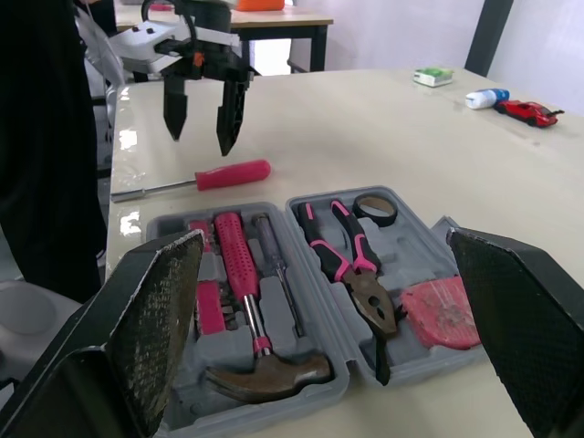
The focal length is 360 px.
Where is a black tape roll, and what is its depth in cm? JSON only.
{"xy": [376, 207], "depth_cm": 35.3}
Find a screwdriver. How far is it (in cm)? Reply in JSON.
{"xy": [246, 172], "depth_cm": 40.4}
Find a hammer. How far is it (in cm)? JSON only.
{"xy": [276, 379], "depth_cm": 21.5}
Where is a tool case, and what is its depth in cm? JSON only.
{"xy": [414, 255], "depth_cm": 30.4}
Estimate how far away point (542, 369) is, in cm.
6.4
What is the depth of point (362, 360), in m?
0.225
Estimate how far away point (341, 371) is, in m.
0.220
